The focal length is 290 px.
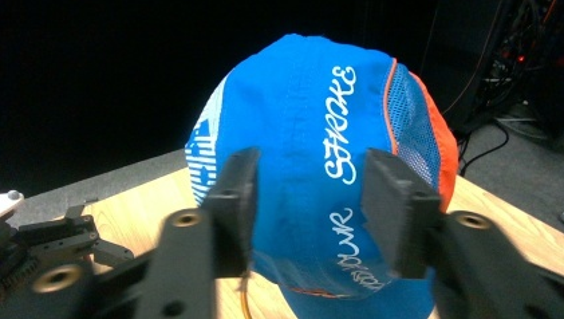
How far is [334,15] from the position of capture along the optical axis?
4.203ft

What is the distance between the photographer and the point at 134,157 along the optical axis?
1.27 metres

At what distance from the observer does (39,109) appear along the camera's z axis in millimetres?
991

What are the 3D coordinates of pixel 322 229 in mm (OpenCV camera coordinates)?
(18, 32, 131)

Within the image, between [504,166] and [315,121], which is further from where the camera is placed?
[504,166]

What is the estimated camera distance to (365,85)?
132mm

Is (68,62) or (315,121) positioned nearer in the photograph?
(315,121)

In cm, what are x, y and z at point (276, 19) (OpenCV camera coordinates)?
(-2.2, -56.8, 117.7)

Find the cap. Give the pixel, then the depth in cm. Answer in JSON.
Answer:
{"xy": [320, 133], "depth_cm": 12.9}

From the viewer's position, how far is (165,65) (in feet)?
3.61

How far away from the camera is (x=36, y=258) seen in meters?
0.24

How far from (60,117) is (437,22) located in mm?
1514

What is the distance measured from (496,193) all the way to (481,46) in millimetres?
615

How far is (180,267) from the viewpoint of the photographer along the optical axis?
2.21 inches

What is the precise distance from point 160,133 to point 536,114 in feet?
6.10

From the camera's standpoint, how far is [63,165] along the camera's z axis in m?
1.15

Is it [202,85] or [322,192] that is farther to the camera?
[202,85]

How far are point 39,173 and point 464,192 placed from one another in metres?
1.40
